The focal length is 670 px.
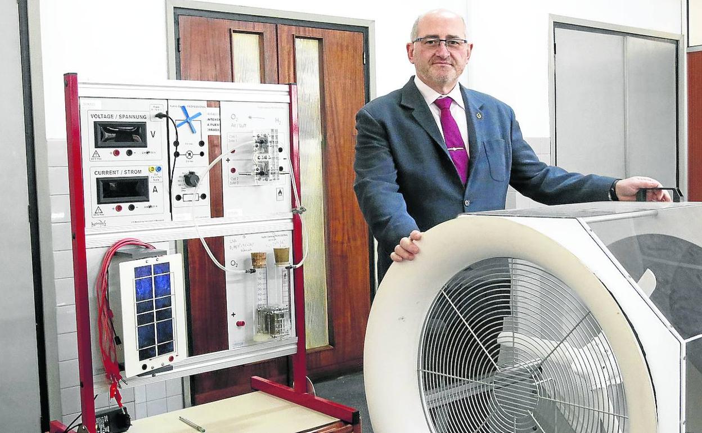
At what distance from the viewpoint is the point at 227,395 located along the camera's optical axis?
3436 mm

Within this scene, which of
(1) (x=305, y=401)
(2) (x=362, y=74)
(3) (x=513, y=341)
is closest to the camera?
(3) (x=513, y=341)

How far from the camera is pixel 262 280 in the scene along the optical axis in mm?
2578

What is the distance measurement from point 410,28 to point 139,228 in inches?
92.6

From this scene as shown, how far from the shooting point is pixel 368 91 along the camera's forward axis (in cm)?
390

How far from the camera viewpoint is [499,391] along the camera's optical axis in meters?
1.08

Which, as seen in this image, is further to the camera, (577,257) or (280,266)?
(280,266)

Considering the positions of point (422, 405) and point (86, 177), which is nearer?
point (422, 405)

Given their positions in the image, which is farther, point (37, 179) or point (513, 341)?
point (37, 179)

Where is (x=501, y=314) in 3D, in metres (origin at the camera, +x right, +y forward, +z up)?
(0.24, 1.10, -0.16)

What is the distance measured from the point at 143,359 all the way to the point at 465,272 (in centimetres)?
143

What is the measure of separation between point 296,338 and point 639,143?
3.62 m

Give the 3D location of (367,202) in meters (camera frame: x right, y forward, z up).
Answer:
(0.04, 1.76, 0.04)

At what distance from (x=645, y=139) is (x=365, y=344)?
463 centimetres

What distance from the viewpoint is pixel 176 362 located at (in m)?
2.32

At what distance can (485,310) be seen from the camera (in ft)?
3.82

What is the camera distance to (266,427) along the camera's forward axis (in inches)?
91.7

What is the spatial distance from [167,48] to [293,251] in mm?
1291

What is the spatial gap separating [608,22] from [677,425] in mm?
4629

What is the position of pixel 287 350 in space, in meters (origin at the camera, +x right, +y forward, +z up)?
(-0.25, 2.62, -0.52)

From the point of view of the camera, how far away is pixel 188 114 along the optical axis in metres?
2.40

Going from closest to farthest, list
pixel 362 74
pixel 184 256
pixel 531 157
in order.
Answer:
1. pixel 531 157
2. pixel 184 256
3. pixel 362 74

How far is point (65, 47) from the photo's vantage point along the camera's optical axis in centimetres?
296
